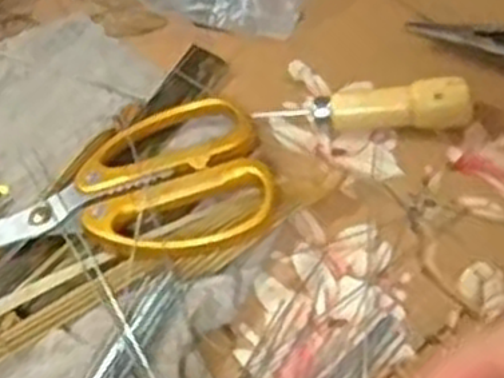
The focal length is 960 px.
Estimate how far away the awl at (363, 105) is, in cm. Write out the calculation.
Edge pixels: (254, 119), (473, 96)
Real size ≈ 9.9 cm
Size in pixels = √((473 - 254)² + (119 - 96)²) = 220 px
Distance from the camera = focal length × real size / size in pixels = 960 × 9.9 / 220 = 43.2 cm
